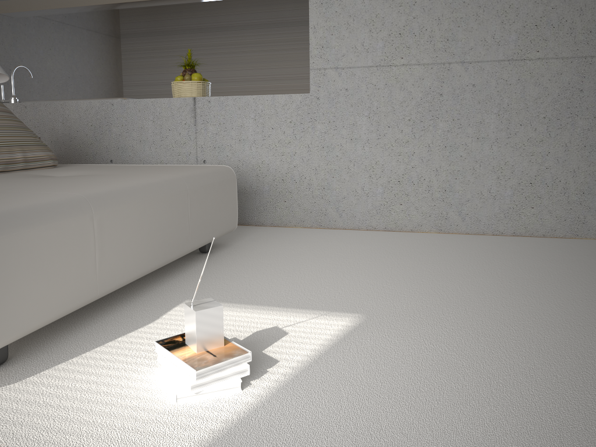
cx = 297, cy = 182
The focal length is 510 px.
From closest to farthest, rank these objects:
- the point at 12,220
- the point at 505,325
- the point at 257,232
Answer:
the point at 12,220 → the point at 505,325 → the point at 257,232

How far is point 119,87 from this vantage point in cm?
873

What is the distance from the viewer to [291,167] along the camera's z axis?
391 centimetres

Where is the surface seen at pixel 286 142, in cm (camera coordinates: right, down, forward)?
(-9, -30, 390)

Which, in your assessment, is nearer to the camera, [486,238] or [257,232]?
[486,238]

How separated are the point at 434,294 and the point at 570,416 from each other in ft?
3.25

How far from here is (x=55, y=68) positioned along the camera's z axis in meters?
7.29

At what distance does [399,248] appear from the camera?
321 centimetres

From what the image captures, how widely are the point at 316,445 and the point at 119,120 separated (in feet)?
11.8

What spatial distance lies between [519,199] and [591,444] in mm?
2468

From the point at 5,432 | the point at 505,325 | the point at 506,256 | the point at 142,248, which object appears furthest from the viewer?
the point at 506,256

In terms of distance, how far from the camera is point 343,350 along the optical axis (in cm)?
176

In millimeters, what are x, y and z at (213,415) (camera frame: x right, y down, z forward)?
(-225, 622, 1370)

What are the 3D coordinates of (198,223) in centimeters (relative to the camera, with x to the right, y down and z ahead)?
(-55, 23, 285)

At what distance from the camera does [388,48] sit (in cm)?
363

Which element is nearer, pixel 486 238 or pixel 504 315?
pixel 504 315

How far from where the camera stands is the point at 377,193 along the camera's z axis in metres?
3.76

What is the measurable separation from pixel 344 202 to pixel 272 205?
0.57 meters

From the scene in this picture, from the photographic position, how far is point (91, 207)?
1.99 metres

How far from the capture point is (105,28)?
8.35m

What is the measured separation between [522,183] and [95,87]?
680 centimetres

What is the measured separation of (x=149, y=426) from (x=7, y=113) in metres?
2.68

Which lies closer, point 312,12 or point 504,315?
point 504,315
